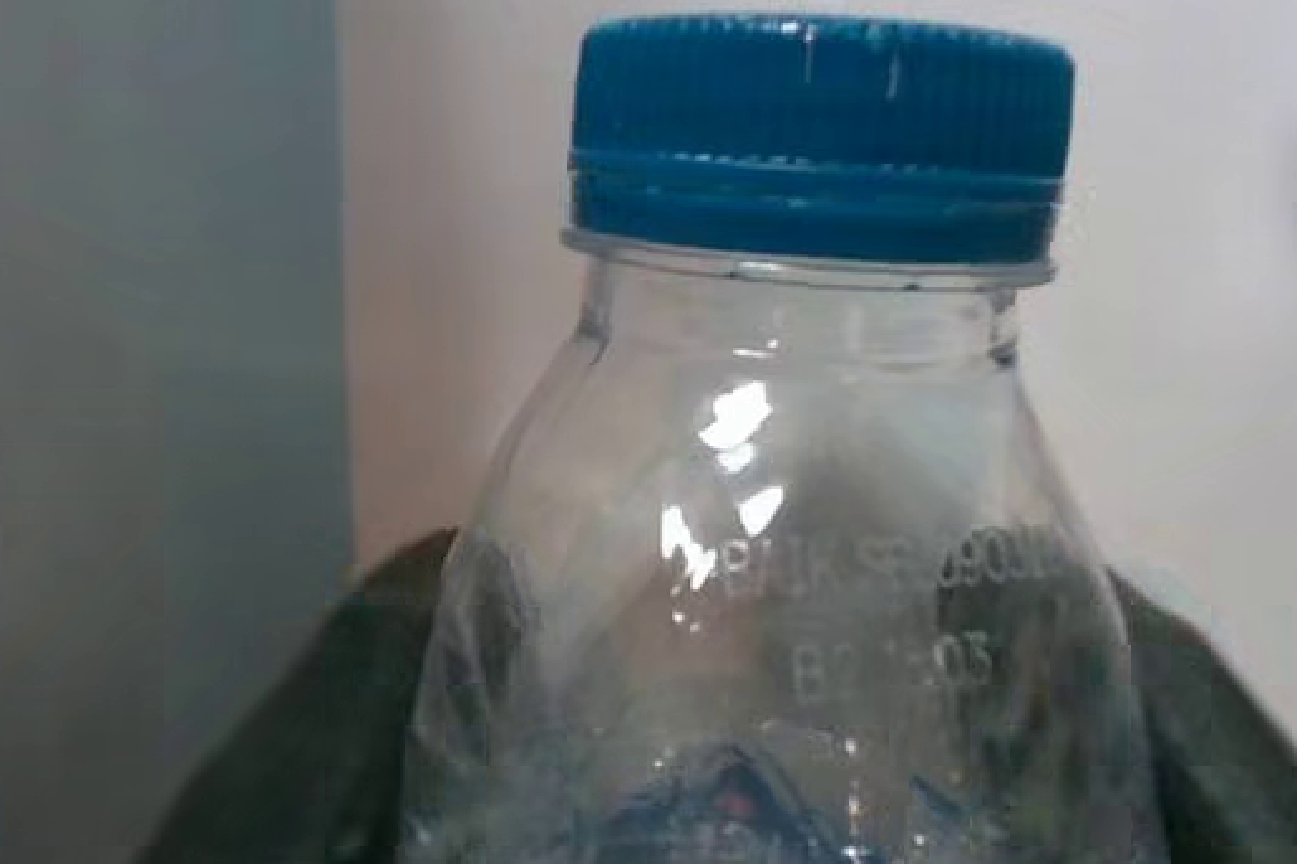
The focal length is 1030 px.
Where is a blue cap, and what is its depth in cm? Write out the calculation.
Pixel: (734, 132)
Endpoints: (575, 120), (1065, 153)
Apparent size = sqrt((1065 - 575)**2 + (153 - 120)**2) = 491 px
True size ~ 3.2 cm
Distance = focal length * true size / apparent size = 1030 * 3.2 / 491 = 6.7 cm
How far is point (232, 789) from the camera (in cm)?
6.5
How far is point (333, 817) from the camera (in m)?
0.063
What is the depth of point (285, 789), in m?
0.065
